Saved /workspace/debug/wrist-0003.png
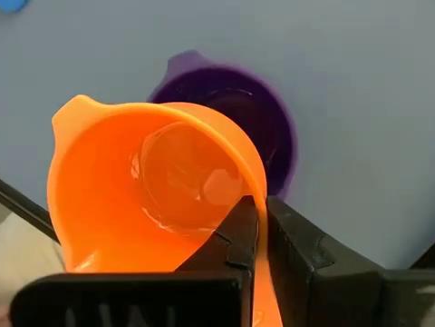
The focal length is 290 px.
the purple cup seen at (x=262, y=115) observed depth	208 mm
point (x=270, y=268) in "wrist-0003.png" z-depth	91 mm
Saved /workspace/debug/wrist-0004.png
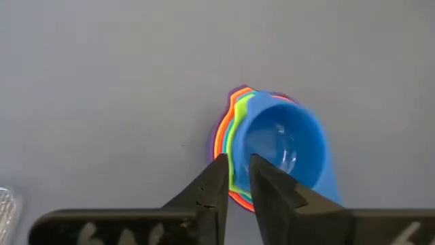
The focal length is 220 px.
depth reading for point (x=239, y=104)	133 mm
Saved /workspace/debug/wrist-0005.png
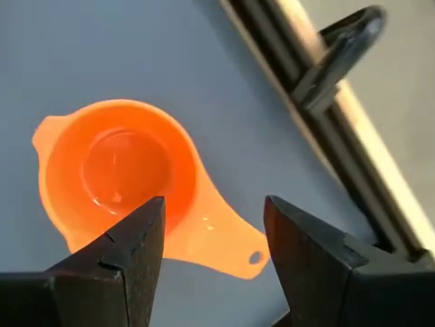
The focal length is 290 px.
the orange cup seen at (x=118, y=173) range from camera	207 mm
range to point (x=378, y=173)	245 mm
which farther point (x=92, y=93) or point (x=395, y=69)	point (x=395, y=69)
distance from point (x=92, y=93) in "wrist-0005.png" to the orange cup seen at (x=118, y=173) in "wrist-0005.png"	58 mm
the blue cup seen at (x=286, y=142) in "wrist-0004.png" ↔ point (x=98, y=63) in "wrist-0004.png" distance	160 mm
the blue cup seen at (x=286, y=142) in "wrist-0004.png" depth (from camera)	159 mm
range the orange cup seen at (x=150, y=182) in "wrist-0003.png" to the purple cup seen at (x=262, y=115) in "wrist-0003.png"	103 mm
